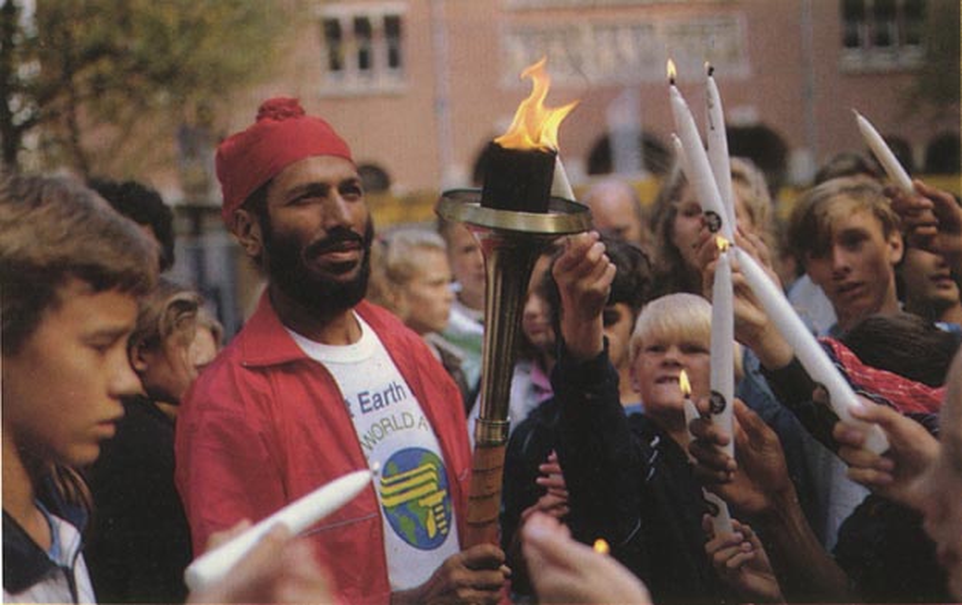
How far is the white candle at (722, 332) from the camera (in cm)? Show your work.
Opposite edges: (727, 239), (727, 451)
Real span: about 29.6 cm
Apparent span = 451 - 239 = 212 px
Focal length: about 1350 px
Distance = focal length * real span / apparent span = 1350 * 29.6 / 212 = 188.5 cm
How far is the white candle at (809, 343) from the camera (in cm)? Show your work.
Opposite edges: (733, 246), (882, 453)
Real span: about 32.6 cm
Apparent span = sqrt((882 - 733)^2 + (453 - 246)^2) = 255 px
Distance = focal length * real span / apparent span = 1350 * 32.6 / 255 = 172.6 cm
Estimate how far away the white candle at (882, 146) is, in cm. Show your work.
Opposite edges: (852, 109), (910, 192)
Real span: about 16.5 cm
Apparent span = sqrt((910 - 852)^2 + (192 - 109)^2) = 101 px
Distance = focal length * real span / apparent span = 1350 * 16.5 / 101 = 220.5 cm
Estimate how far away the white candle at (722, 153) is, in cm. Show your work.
Opposite edges: (708, 61), (727, 216)
Real span: about 23.4 cm
Apparent span = sqrt((727 - 708)^2 + (216 - 61)^2) = 156 px
Distance = focal length * real span / apparent span = 1350 * 23.4 / 156 = 202.5 cm
